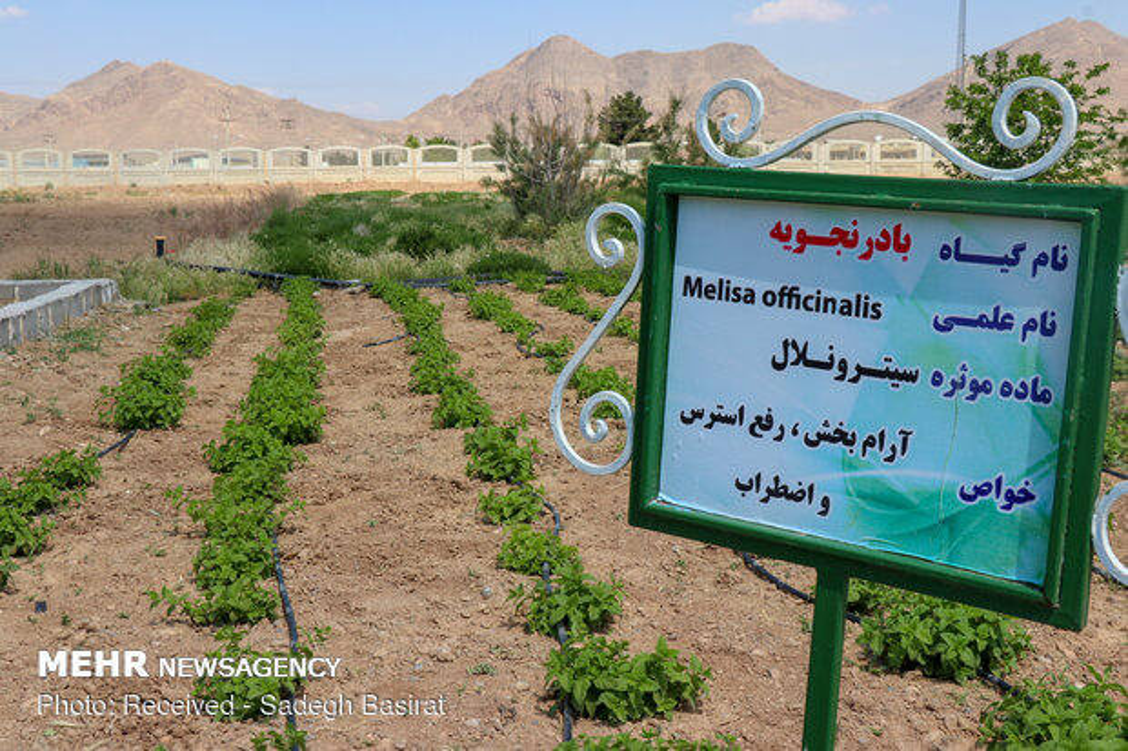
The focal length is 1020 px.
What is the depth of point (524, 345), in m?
9.41
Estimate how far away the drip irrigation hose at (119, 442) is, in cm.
673.4
